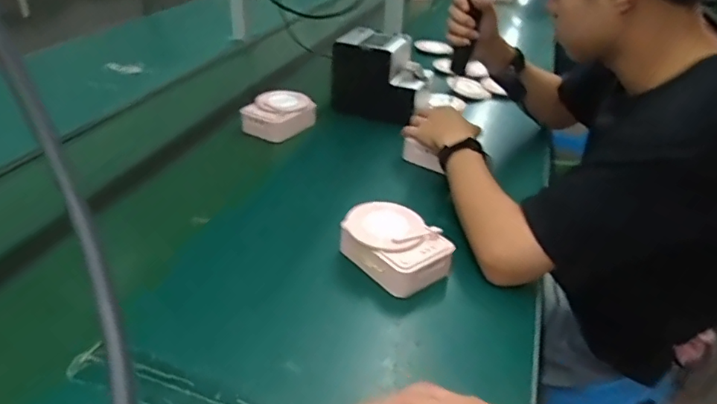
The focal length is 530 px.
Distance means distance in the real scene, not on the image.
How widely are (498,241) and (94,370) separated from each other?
47.1 centimetres

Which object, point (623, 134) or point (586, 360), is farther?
point (586, 360)

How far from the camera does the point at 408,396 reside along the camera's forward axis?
0.409 metres

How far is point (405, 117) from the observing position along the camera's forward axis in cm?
105.7

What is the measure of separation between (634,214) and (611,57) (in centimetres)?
21.5

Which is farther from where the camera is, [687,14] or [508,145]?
[508,145]

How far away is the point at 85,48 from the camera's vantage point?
123.0cm

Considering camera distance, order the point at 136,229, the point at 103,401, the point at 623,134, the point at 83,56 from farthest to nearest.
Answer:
the point at 83,56 > the point at 136,229 > the point at 623,134 > the point at 103,401

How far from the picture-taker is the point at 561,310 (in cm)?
86.3

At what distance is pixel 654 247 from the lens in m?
0.669

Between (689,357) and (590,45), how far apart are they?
0.575 metres

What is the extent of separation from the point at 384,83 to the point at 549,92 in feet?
1.026

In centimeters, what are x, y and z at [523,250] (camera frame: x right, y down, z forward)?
(19.7, 5.9, 63.8)

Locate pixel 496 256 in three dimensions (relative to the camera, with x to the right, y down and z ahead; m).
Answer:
(0.171, 0.068, 0.658)

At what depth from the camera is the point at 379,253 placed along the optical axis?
646mm

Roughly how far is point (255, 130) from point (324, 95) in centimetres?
16.0

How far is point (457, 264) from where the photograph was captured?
27.41 inches

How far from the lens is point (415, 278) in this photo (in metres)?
0.640

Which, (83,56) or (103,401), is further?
(83,56)

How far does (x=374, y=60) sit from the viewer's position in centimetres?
100.2

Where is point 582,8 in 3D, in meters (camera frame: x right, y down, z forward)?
(0.279, -0.240, 0.665)

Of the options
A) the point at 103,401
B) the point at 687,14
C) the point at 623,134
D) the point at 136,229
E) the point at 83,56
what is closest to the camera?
the point at 103,401

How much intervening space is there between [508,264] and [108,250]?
0.626 m
